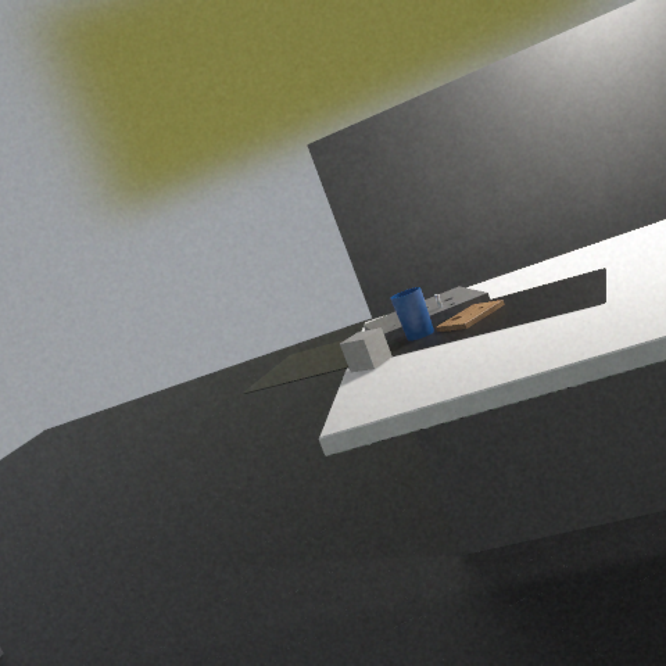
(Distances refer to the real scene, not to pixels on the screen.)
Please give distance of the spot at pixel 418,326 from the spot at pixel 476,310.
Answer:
about 4.2 inches
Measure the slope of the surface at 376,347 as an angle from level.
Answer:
about 90 deg
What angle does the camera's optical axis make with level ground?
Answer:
about 10 deg
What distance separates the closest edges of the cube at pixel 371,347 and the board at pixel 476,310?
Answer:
about 4.1 inches
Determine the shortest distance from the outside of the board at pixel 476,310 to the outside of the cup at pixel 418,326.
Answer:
about 0.4 inches
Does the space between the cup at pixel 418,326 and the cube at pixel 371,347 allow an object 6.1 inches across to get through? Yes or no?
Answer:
no
